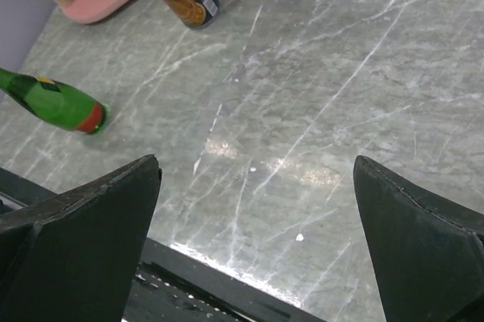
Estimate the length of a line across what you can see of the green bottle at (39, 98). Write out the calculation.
Physical size ≈ 5.6 cm
Edges: (33, 114), (48, 79)
Size in the image = √((48 − 33)² + (114 − 79)²) = 38 px
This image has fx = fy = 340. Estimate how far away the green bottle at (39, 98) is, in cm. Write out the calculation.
Distance from the camera = focal length × physical size / size in the image = 340 × 5.6 / 38 = 50.1 cm
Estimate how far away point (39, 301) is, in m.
0.07
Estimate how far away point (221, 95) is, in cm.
51.6
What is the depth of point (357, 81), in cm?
45.2
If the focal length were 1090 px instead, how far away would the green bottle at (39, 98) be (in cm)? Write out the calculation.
Distance from the camera = focal length × physical size / size in the image = 1090 × 5.6 / 38 = 160.6 cm
